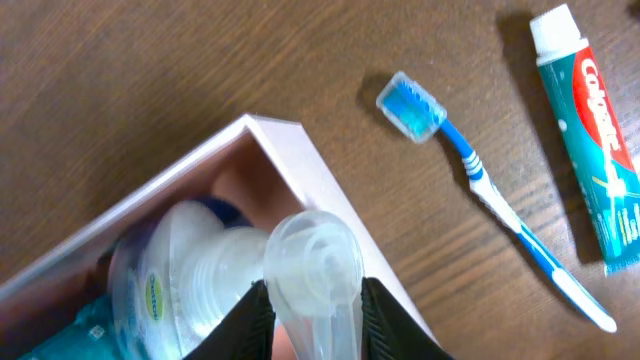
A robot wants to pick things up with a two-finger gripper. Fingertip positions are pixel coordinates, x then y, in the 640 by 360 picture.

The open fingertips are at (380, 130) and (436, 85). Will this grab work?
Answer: Yes

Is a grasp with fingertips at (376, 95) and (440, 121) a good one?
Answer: No

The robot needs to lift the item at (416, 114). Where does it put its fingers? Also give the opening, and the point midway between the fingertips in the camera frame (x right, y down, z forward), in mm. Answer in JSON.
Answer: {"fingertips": [[380, 138], [437, 79]], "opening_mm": 45, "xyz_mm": [50, -41, 186]}

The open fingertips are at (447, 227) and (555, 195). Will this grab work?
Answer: Yes

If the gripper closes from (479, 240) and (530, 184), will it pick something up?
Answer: Yes

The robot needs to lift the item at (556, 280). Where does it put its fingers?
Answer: [[492, 243], [538, 211]]

